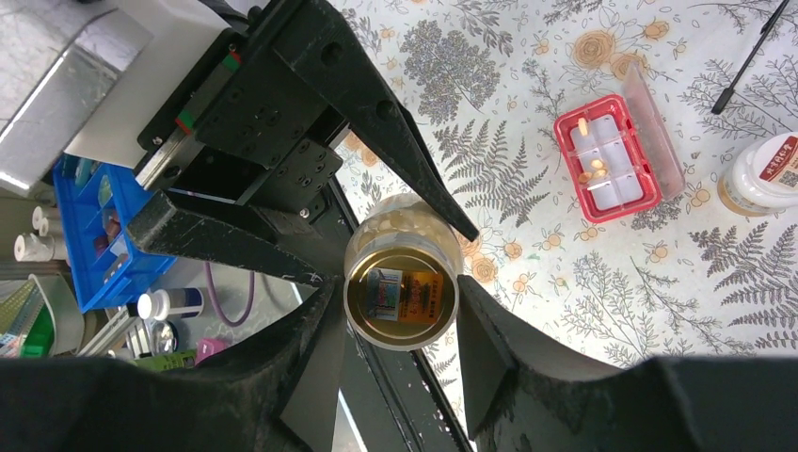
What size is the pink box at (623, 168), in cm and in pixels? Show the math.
Physical size ≈ 11.4 cm
Edge pixels: (595, 100), (641, 209)
Size in pixels = √((641 - 595)² + (209 - 100)²) = 118 px
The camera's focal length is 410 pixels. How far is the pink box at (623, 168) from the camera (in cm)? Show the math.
Distance from the camera = focal length · physical size / size in pixels = 410 · 11.4 / 118 = 39.6 cm
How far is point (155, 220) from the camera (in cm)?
13.1
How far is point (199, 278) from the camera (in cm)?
71.5
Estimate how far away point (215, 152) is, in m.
0.160
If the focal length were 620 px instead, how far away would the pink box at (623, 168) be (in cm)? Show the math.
Distance from the camera = focal length · physical size / size in pixels = 620 · 11.4 / 118 = 59.9 cm
